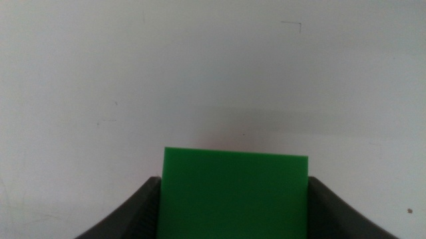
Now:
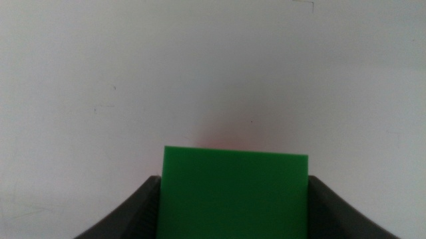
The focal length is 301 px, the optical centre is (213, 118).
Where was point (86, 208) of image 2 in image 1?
[90, 216]
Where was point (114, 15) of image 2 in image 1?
[115, 35]
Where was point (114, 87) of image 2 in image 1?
[116, 103]
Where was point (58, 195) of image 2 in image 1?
[64, 203]
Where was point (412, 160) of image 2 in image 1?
[393, 170]
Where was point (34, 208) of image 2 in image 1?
[42, 215]
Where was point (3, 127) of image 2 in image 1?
[12, 140]
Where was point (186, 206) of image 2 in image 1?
moved
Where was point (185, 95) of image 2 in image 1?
[182, 110]
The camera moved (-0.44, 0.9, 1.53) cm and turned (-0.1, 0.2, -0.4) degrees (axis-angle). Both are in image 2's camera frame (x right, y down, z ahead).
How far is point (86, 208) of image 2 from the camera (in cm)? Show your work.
Same point in image 1: (90, 216)
Lens distortion: small
Corrected for the turn = (90, 216) rotated by (0.1, -0.2, 0.4) degrees = (88, 215)
Shift in y = 215 − 208 = 7 px, too small to triangulate
Depth ≈ 20.7 cm
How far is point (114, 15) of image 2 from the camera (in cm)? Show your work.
Same point in image 1: (115, 35)
Lens distortion: small
Corrected for the turn = (115, 35) rotated by (0.1, -0.2, 0.4) degrees = (114, 34)
Shift in y = 34 − 15 = 19 px
Pixels from centre = 34 − 118 = -84 px
Depth = (focal length × move down − pixels from centre × move ahead) ÷ shift = (301 × 0.9 − (-84) × 1.53) ÷ 19 = (270.9 − (-128.52)) ÷ 19 = 399.42 ÷ 19 = 21.0 cm
